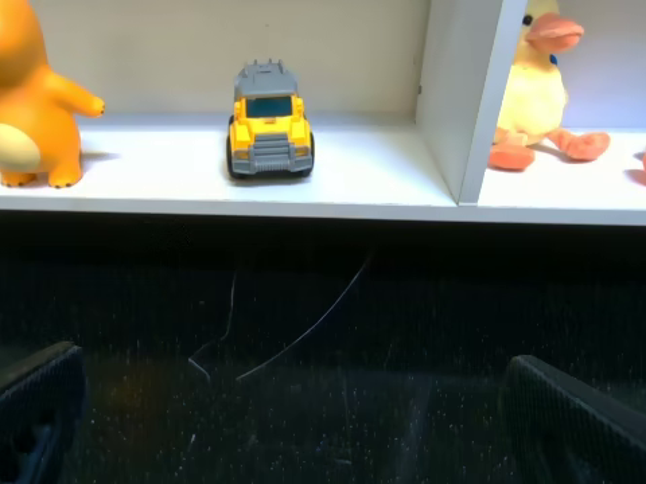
If the yellow toy truck should be pushed toward the yellow plush duck, do the fingers go on its right or left side in the camera image?
A) left
B) right
A

In a mirror-image copy of this picture, where would the yellow plush duck be relative to the yellow toy truck: right or left?
A) right
B) left
B

